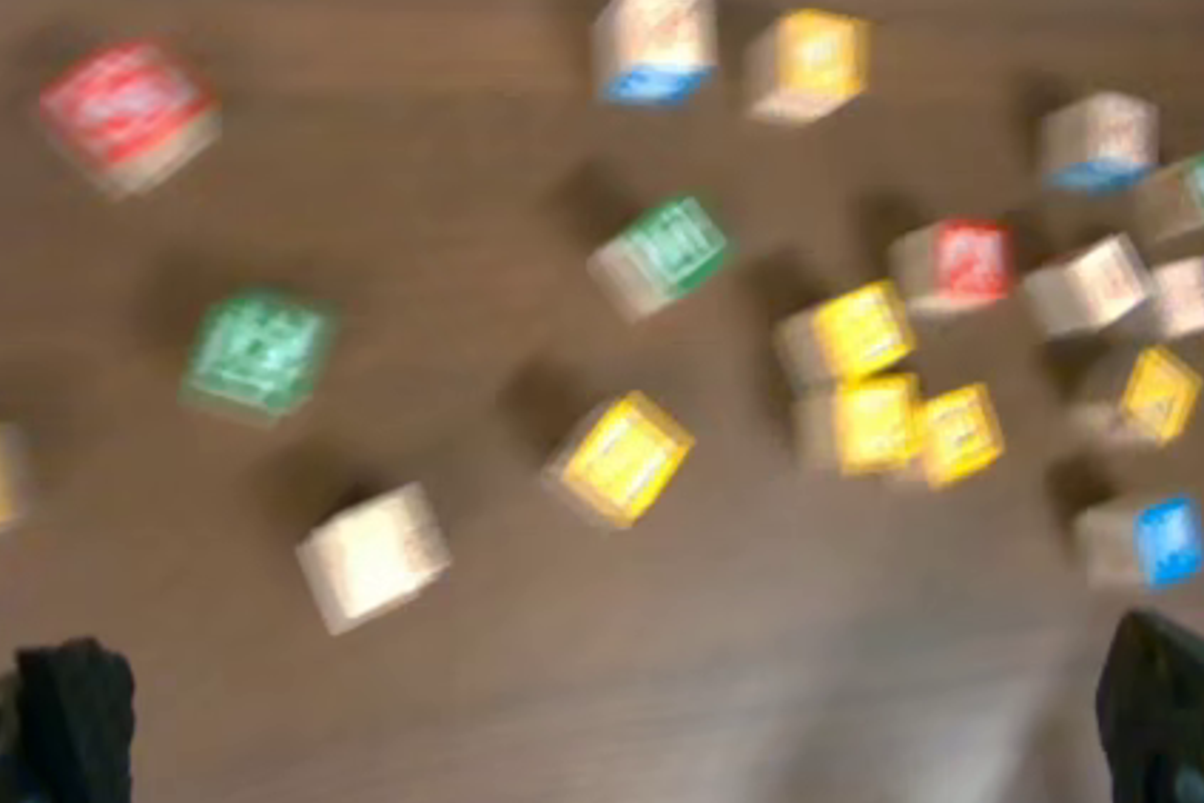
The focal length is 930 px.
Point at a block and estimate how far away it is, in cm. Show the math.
Location: (126, 109)
Edges: (85, 60), (176, 169)
Size in the image = √((176 − 85)² + (169 − 60)²) = 142 px
Real size ≈ 4.4 cm
Distance from the camera = focal length × real size / size in the image = 930 × 4.4 / 142 = 28.8 cm
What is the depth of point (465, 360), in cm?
33.7
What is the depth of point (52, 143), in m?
0.304
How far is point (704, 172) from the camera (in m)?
0.376
